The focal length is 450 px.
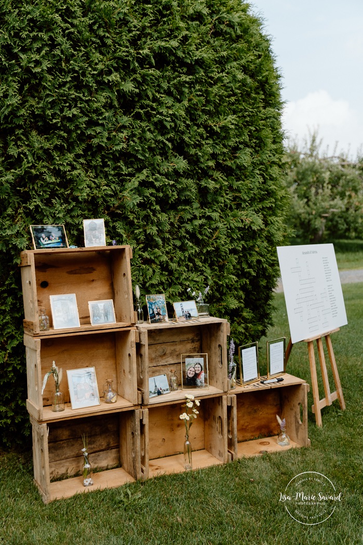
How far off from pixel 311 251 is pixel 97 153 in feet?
6.91

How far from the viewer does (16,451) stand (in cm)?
344

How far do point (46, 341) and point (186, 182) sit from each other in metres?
1.65

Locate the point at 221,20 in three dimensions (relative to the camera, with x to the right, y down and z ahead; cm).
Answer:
(35, -219, 392)

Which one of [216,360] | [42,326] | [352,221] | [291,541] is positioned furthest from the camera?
[352,221]

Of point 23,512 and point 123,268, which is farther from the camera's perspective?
point 123,268

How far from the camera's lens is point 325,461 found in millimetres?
3291

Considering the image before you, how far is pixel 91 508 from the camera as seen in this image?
9.02 feet

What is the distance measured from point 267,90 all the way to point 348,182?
15.8 metres

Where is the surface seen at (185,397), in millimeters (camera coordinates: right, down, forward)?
(30, 900, 3258)

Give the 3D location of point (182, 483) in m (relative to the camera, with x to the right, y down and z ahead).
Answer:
(0.01, 1.43, 3.06)

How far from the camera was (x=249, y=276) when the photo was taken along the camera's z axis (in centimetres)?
422

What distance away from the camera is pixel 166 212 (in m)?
3.67

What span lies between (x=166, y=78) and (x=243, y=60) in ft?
2.88

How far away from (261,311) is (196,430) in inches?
52.4

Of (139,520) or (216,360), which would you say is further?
(216,360)

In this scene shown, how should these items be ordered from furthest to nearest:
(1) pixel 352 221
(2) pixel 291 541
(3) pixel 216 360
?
(1) pixel 352 221, (3) pixel 216 360, (2) pixel 291 541

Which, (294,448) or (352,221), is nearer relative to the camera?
(294,448)

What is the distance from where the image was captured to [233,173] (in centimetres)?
404

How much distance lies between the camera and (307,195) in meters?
18.3

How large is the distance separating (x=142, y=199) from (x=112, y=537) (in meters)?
2.24

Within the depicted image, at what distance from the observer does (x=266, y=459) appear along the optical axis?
133 inches

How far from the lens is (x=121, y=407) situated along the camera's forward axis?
10.0ft
